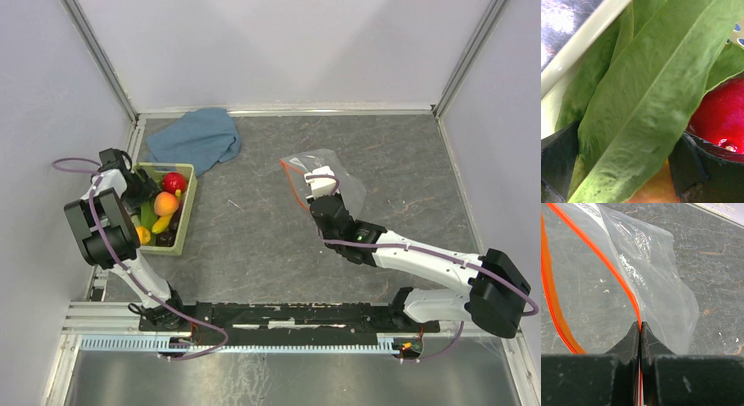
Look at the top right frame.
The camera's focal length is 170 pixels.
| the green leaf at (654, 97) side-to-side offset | Right by 0.7 inches |
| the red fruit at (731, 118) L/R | Right |
